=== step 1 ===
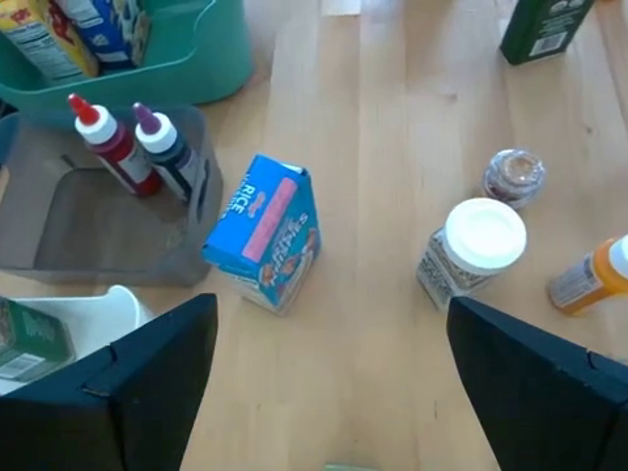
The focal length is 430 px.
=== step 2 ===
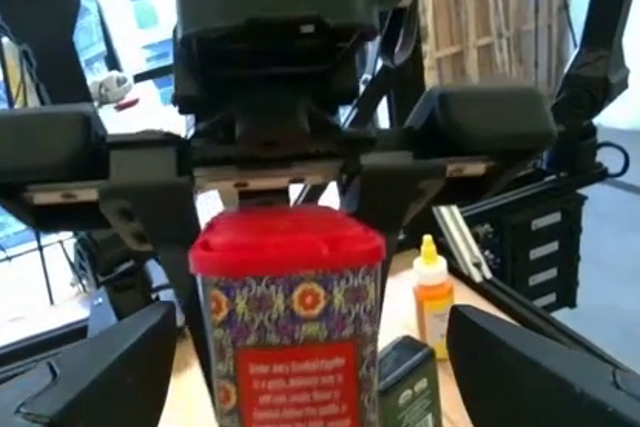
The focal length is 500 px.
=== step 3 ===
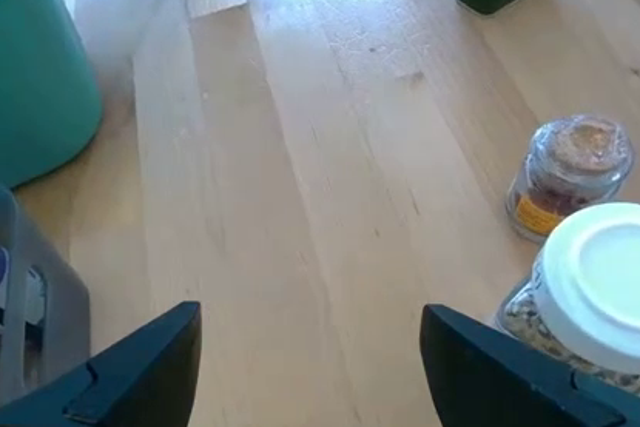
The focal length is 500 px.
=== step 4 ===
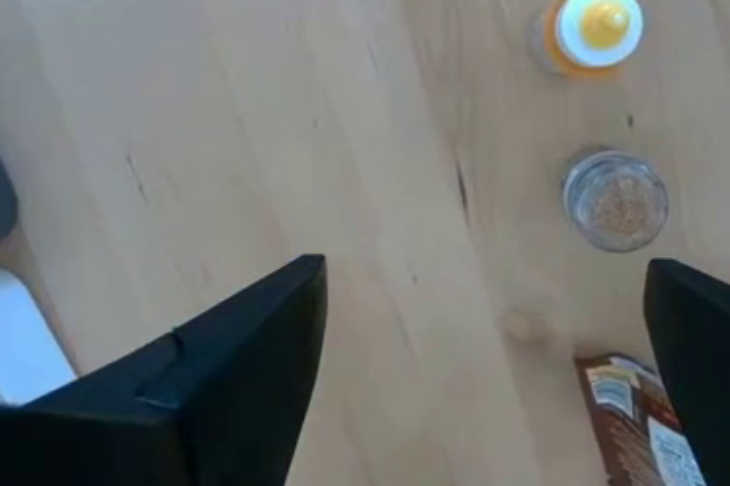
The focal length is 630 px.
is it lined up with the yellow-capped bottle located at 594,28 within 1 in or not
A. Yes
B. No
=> B.
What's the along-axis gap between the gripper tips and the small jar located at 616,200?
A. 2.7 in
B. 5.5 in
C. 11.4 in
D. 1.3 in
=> B.
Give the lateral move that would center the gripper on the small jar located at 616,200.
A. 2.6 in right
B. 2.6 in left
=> A.
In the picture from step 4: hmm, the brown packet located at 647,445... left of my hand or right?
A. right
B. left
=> A.
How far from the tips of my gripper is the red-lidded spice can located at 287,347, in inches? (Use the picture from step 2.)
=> 0.4 in
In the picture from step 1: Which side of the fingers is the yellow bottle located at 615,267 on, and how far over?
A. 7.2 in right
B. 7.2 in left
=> A.
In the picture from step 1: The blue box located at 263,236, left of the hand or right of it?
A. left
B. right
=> A.
